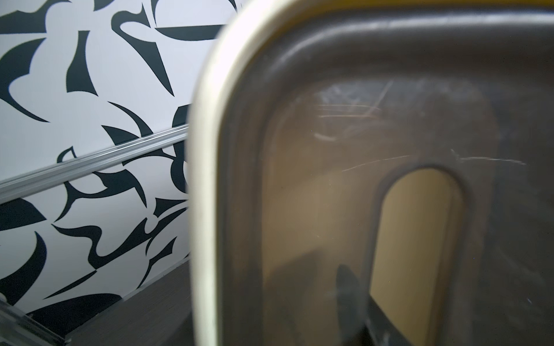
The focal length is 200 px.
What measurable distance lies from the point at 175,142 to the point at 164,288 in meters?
0.423

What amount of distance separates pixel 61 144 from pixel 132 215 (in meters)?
0.222

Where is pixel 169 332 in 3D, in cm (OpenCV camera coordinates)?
(-27.6, 38.4, 52.3)

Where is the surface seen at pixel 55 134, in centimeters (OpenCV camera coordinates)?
(-44.2, -7.3, 40.0)

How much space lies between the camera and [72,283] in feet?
1.701

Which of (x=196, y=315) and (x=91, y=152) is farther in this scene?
(x=91, y=152)

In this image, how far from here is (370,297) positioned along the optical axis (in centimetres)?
7.8

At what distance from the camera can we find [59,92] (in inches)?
14.98

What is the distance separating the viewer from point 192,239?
7.4 cm

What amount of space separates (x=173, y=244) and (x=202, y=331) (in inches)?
27.74

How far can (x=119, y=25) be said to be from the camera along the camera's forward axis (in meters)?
0.395

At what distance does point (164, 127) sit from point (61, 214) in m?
0.284

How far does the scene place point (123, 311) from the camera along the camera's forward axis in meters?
0.575

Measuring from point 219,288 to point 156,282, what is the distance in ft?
2.361

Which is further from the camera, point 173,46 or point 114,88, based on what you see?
point 173,46

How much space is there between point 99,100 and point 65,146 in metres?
0.110

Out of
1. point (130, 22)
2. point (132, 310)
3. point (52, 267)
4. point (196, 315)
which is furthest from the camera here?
point (132, 310)

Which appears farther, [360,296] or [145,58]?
[145,58]

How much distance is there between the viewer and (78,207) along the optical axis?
0.470m

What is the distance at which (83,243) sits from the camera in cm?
50.2

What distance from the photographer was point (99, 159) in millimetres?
443

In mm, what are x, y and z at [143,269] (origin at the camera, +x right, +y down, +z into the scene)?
(-415, 282, 628)

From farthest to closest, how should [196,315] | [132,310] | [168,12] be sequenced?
[132,310] → [168,12] → [196,315]
